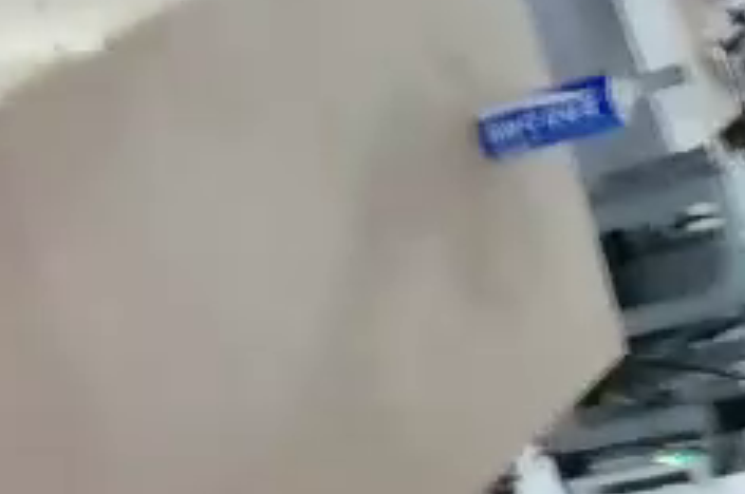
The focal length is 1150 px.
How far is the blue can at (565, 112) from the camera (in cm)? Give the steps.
Actual size ≈ 12.9 cm
Opposite edges: (481, 137), (618, 98)
Size in the image = √((618 - 481)² + (137 - 98)²) = 142 px
Distance = focal length · actual size / size in the image = 1150 · 12.9 / 142 = 104.5 cm
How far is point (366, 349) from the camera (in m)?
0.781
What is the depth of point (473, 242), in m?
0.969
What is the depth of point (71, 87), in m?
0.577
